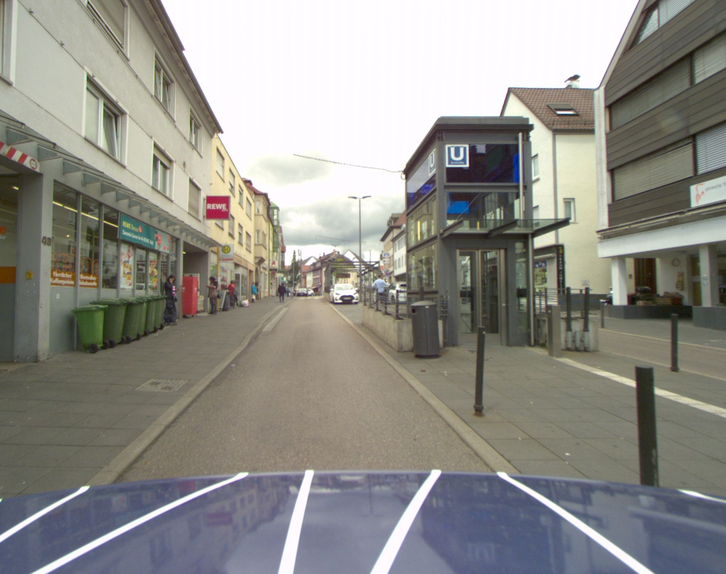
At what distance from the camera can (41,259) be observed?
5.97m

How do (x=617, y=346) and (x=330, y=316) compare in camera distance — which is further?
(x=330, y=316)

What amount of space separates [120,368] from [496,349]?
7674 millimetres

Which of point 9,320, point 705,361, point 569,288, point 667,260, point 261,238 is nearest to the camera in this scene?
point 9,320

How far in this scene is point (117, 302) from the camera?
8.74 metres

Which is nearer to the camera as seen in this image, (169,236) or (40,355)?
(40,355)

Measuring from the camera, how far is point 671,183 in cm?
1486

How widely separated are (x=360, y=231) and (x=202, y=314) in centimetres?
1558

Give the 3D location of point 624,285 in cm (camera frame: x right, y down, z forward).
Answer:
(1039, -8, 1706)

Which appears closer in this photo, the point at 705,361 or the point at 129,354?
the point at 129,354

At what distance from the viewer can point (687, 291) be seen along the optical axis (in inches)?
675

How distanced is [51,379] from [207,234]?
39.2 feet

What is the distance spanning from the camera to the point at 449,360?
7.63 m

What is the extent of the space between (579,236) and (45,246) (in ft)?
72.6

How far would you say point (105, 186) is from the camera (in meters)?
7.12

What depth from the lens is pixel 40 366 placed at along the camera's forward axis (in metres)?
5.94

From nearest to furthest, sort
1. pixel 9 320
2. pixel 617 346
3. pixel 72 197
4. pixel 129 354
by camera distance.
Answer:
pixel 9 320 → pixel 72 197 → pixel 129 354 → pixel 617 346

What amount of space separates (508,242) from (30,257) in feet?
30.5

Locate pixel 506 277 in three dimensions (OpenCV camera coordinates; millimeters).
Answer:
(2950, -202, 8585)

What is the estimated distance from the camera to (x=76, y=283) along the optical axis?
7.06 meters

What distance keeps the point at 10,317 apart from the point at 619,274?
20.1m

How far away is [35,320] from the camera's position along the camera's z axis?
5.83 meters

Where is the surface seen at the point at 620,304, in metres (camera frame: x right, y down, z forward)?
(10.25, 0.71, 17.11)
